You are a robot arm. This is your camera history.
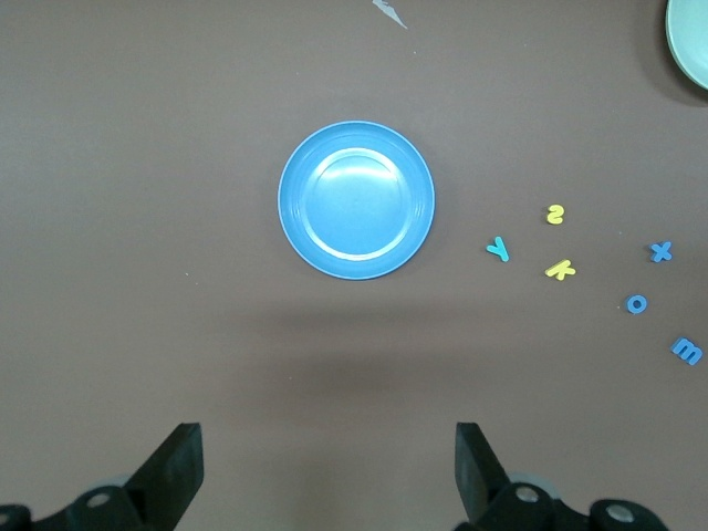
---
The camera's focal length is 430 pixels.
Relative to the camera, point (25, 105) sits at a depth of 56.2 cm.
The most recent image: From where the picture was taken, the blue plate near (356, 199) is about 55.5 cm away.
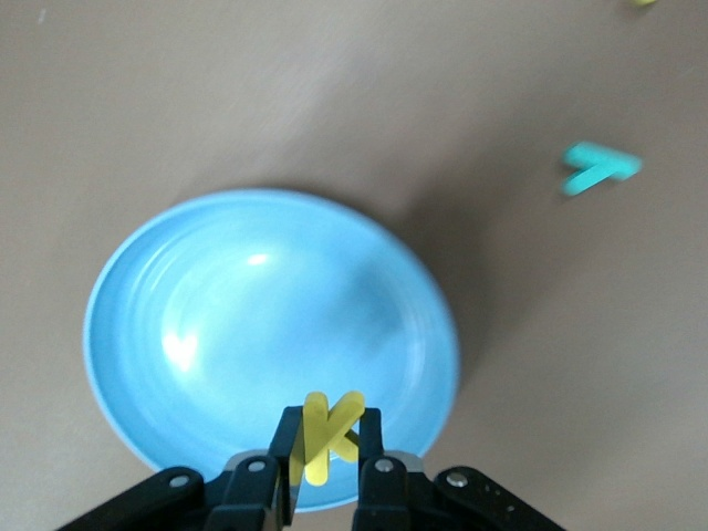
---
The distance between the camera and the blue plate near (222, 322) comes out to 23.7 cm.
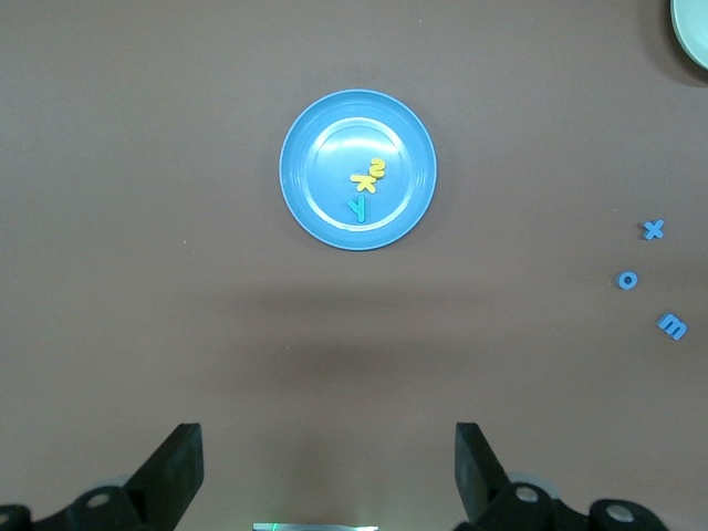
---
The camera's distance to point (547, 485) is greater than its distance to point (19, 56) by 9.8 cm.
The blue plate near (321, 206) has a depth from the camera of 56.2 cm.
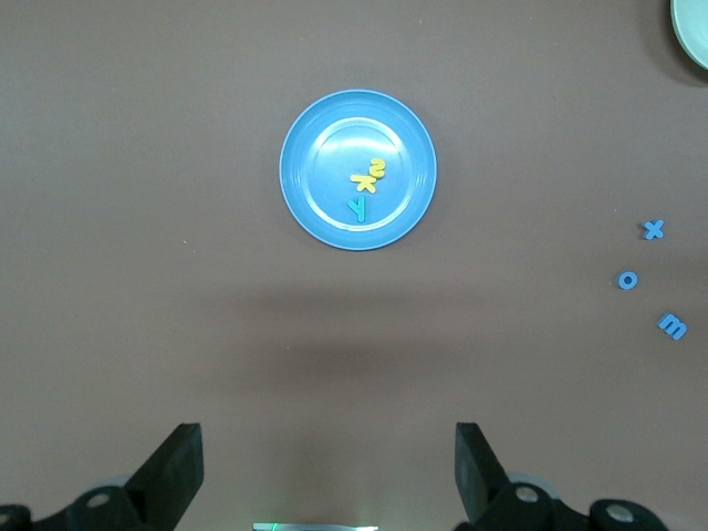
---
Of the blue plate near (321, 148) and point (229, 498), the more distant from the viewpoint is point (229, 498).
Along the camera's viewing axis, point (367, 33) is 53.3 cm out.
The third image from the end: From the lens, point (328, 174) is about 21.8 cm away.
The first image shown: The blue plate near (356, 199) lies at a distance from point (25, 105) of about 45.5 cm.
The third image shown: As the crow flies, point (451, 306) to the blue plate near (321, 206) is 22.5 cm.
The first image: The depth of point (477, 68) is 53.7 cm.
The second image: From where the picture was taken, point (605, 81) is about 20.2 cm away.
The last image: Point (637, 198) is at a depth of 56.8 cm.
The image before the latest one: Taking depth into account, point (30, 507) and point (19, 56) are 64.3 cm apart.
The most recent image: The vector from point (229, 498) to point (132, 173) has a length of 49.4 cm.
